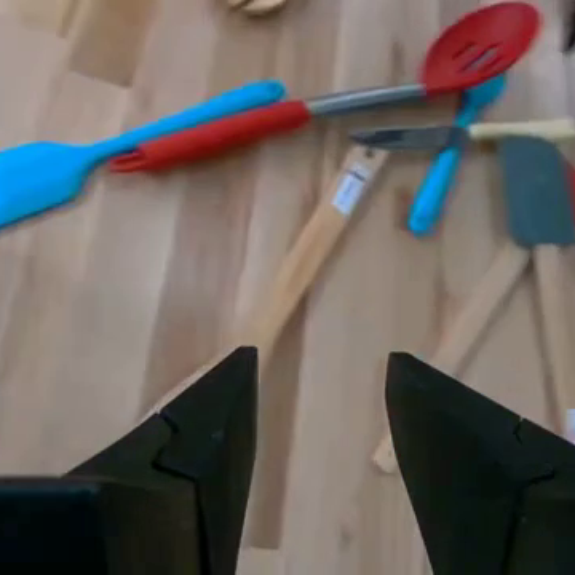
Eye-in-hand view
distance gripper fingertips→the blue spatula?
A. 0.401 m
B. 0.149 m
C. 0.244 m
C
